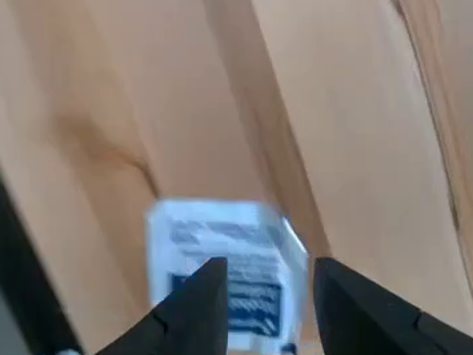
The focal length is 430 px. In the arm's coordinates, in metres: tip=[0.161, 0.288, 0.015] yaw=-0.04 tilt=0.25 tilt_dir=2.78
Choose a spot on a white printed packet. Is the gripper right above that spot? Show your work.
White printed packet: at (203, 230)
Spot straight below the gripper: (291, 230)
Offset right in the picture ≈ -0.029 m
Offset up in the picture ≈ -0.002 m
Picture right, in the arm's axes = (cos(yaw), sin(yaw)) = (cos(-0.04), sin(-0.04)) = (0.999, -0.040)
Picture up, in the arm's axes = (-sin(yaw), cos(yaw)) = (0.040, 0.999)
Move = offset right × picture right + offset up × picture up = -0.029 × (0.999, -0.040) + (-0.002) × (0.040, 0.999) = (-0.029, -0.001) m
Target = tip + move = (0.161, 0.288) + (-0.029, -0.001) = (0.132, 0.287) m
Distance to move = √((-0.029)² + (-0.001)²) = 0.029 m
Lined up (within 0.02 m)? 0.029 ≥ 0.02, so no
